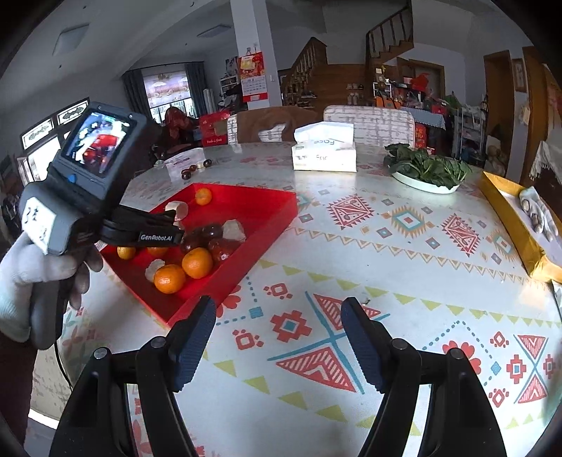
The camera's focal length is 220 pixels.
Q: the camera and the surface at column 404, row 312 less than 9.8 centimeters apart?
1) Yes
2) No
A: 2
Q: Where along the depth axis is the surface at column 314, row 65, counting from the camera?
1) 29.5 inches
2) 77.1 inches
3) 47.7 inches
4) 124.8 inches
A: 4
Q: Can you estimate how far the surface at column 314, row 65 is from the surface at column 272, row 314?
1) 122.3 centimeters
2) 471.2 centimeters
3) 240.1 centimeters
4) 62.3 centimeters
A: 2
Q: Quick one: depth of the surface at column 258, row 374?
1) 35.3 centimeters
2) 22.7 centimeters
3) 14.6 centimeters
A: 3
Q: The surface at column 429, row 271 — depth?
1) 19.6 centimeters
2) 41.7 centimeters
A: 1
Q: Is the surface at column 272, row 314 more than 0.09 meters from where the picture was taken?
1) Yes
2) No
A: 1
